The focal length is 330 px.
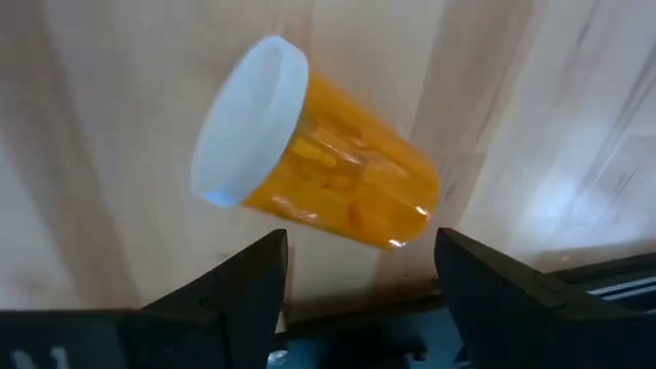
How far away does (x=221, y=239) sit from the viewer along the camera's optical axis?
13.5 centimetres

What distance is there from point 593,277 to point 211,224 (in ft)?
0.920

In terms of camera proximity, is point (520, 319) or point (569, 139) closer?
point (520, 319)

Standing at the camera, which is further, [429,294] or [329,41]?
[429,294]

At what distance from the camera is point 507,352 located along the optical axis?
6.9 cm

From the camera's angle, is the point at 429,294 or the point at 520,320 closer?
the point at 520,320

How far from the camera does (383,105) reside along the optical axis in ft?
0.401

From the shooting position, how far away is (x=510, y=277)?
71mm

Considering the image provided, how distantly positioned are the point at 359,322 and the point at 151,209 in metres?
0.113

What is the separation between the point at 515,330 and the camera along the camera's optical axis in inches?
2.63

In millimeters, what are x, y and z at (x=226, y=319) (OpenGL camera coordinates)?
(-19, -24, -58)

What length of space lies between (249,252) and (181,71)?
0.182 ft

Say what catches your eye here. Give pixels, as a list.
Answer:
- orange medicine bottle [319, 159]

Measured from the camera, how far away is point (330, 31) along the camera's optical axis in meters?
0.101

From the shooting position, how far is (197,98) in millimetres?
100

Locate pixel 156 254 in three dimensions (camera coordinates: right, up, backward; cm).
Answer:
(-6.9, -2.7, -13.0)

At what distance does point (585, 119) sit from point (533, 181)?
1.52 inches

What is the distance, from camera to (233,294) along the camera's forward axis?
63mm
